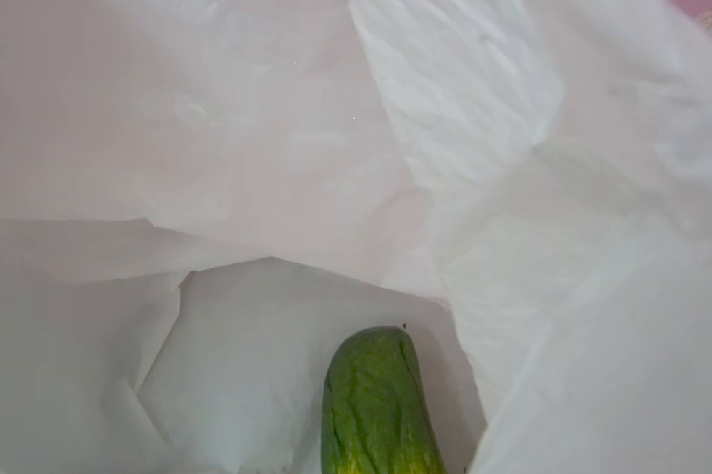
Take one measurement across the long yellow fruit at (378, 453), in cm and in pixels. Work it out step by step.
Real span ≈ 4.4 cm
Opposite edges: (322, 469), (434, 439)
Apparent span = sqrt((434 - 322)^2 + (469 - 439)^2) = 116 px
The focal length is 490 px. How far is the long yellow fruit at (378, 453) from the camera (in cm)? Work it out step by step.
Distance from the camera = focal length * real span / apparent span = 490 * 4.4 / 116 = 18.6 cm
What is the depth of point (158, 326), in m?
0.261
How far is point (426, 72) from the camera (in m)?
0.086
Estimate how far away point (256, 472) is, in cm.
21.6
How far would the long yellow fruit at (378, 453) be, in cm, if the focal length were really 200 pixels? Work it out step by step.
Distance from the camera = focal length * real span / apparent span = 200 * 4.4 / 116 = 7.6 cm
